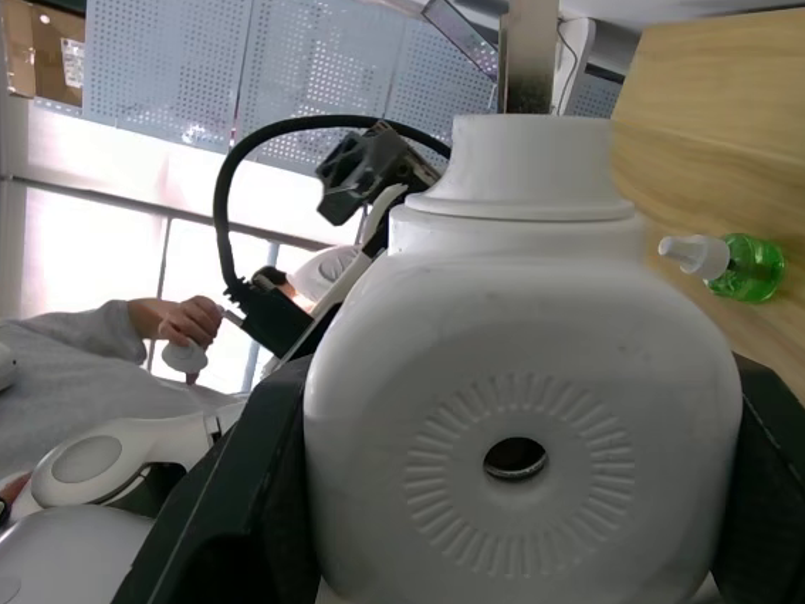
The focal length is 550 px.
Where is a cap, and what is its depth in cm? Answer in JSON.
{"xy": [703, 255], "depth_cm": 34.9}
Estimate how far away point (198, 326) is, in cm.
88.0
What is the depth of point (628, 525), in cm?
7.1
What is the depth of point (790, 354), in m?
0.348
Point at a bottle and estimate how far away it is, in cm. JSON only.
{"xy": [741, 266], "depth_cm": 35.5}
